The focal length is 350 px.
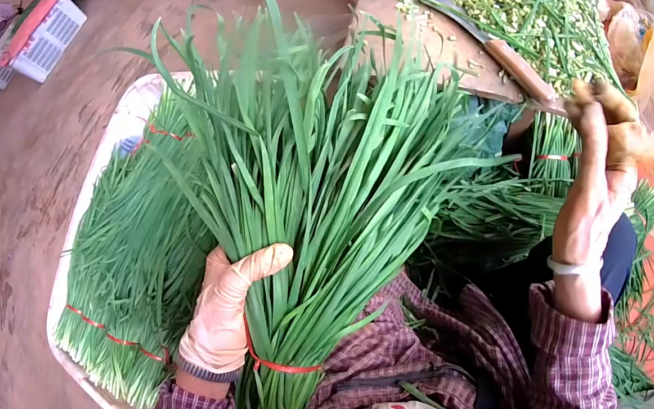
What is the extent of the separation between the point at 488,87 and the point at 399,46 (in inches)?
8.04

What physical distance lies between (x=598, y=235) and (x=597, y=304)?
64mm

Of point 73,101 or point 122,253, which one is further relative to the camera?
point 73,101

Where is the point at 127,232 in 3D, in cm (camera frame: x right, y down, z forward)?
(-33.9, 4.5, 51.9)

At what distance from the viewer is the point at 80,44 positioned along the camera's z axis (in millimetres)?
1552

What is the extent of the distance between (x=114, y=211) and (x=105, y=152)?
0.193 metres

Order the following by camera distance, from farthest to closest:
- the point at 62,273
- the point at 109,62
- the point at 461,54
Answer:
the point at 109,62
the point at 62,273
the point at 461,54

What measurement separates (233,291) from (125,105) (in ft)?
2.154

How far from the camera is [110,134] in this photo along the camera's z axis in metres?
0.677

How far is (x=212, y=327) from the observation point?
278mm

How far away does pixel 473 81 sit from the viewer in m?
0.422

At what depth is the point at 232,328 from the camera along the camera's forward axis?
287 millimetres

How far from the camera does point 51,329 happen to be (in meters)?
0.545

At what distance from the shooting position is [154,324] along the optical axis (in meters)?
0.484

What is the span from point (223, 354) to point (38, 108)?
2.360 m

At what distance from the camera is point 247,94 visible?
0.887 feet

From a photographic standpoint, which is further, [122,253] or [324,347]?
[122,253]

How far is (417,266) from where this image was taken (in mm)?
704

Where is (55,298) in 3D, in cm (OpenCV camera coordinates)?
(-59.6, 20.2, 56.8)

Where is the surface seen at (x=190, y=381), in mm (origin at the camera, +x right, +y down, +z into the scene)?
(-129, 169, 281)

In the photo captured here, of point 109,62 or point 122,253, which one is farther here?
point 109,62

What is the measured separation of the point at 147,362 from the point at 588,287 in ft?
2.083

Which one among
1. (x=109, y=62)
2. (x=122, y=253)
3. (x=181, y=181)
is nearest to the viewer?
(x=181, y=181)
